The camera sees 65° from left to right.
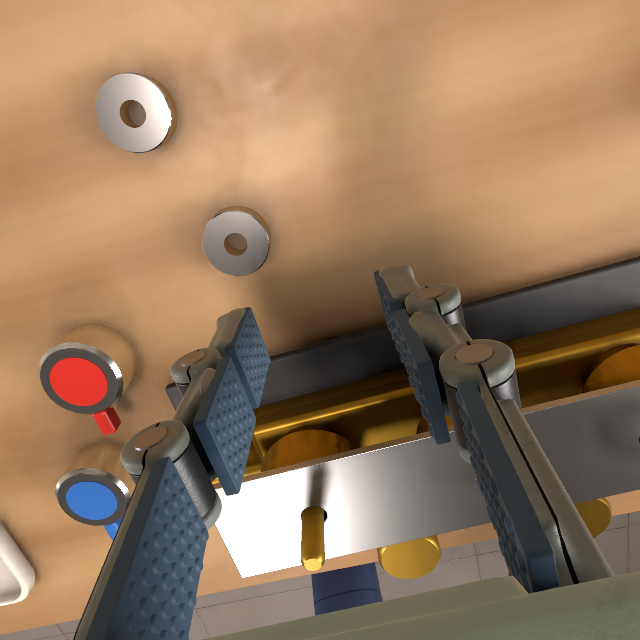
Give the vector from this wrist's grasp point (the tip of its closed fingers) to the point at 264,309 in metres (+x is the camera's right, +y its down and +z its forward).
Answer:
(-0.030, -0.013, 0.093)

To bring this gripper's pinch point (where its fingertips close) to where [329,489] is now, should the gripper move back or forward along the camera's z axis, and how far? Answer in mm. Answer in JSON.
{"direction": "forward", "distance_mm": 50}

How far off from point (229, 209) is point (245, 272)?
31mm

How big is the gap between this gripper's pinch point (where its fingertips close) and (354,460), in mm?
70

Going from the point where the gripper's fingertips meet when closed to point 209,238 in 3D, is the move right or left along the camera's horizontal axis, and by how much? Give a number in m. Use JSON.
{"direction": "left", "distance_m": 0.052}

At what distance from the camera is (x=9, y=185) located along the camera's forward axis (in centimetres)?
23.5

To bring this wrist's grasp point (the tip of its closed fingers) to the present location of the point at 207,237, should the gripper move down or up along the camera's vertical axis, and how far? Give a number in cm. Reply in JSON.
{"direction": "up", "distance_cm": 4.6}

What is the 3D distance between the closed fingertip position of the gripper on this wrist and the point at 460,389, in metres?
0.075

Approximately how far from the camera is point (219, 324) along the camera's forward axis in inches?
7.05

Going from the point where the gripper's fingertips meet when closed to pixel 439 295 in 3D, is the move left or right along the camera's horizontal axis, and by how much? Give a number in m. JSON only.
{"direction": "right", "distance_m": 0.034}

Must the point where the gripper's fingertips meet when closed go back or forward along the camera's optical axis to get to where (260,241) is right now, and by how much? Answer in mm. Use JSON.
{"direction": "forward", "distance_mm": 66}

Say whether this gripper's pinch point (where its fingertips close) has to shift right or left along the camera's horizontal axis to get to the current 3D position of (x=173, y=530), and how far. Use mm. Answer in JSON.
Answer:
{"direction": "left", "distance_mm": 30}

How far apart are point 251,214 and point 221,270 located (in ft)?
0.102

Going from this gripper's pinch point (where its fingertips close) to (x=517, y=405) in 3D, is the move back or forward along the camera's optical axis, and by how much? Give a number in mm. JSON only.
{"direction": "back", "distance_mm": 61}

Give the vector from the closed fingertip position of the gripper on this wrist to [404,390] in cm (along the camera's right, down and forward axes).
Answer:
(4.2, 2.8, 7.9)

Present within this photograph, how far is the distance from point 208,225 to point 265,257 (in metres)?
0.030

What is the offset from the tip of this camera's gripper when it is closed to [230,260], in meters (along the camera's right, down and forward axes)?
(-0.043, -0.036, 0.069)

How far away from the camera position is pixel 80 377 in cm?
24.7

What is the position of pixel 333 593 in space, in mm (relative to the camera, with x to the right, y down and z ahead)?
(17, 342, 624)

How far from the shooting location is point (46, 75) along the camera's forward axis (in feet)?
0.711
